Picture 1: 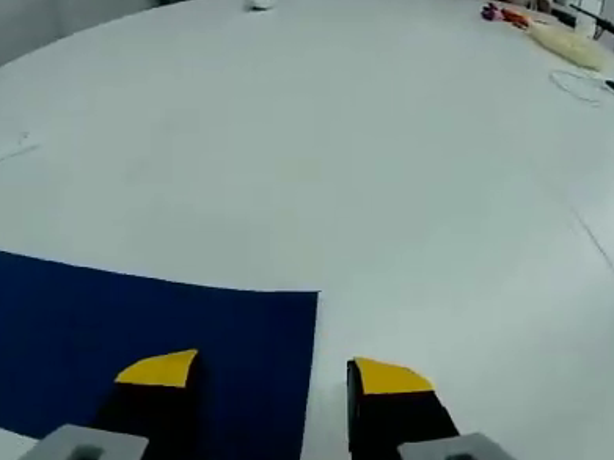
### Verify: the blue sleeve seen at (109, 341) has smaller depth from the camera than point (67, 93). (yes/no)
Yes

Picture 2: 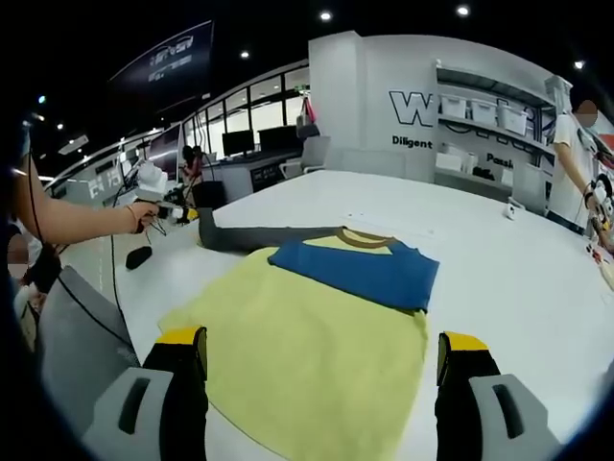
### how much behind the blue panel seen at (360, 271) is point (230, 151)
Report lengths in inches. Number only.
85.7

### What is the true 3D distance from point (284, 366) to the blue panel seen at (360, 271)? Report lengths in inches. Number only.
8.1

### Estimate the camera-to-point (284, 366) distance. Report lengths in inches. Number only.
7.9

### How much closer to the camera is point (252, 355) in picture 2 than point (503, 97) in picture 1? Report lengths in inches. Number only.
3.6

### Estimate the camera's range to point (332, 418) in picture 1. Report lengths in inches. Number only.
4.8

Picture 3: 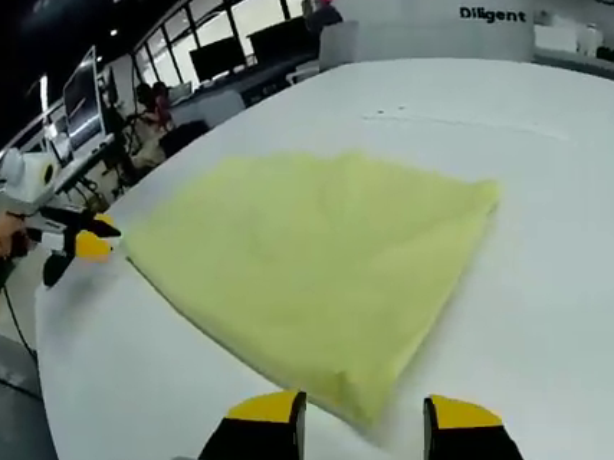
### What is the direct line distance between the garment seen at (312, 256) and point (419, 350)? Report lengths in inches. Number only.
4.1

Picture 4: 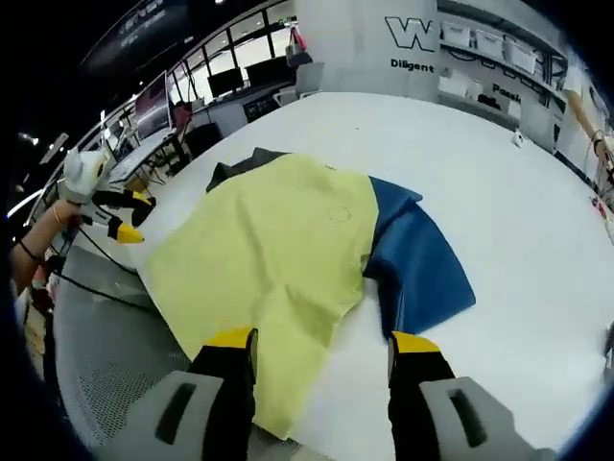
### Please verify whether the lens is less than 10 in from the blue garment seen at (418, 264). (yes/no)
Yes

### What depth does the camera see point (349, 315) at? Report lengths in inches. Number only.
7.6

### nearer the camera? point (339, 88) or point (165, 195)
point (165, 195)

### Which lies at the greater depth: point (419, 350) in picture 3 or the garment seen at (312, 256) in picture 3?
garment seen at (312, 256) in picture 3

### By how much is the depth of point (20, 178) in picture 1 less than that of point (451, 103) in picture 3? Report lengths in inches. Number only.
7.6

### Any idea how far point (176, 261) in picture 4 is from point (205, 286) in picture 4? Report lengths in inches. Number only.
3.7

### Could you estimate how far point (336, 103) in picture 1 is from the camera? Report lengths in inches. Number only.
11.0

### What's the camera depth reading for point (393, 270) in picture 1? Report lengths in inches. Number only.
6.7

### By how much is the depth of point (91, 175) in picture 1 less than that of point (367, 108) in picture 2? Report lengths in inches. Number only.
77.8

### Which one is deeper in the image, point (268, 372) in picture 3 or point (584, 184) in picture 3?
point (584, 184) in picture 3

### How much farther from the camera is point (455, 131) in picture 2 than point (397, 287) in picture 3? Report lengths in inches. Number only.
63.6

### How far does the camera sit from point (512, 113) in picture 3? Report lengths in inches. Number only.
13.4

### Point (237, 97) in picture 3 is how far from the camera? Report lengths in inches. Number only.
79.9

